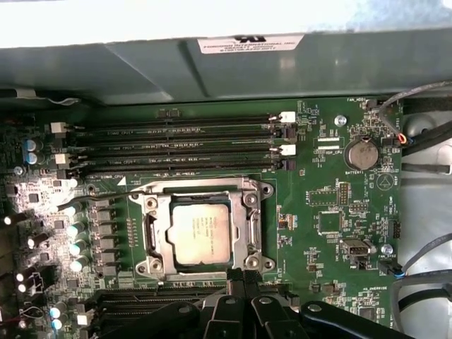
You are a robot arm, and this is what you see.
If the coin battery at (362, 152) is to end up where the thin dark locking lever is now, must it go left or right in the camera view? left
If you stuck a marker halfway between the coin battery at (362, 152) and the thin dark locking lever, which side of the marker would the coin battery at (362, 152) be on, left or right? right
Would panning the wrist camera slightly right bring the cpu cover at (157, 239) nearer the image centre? no
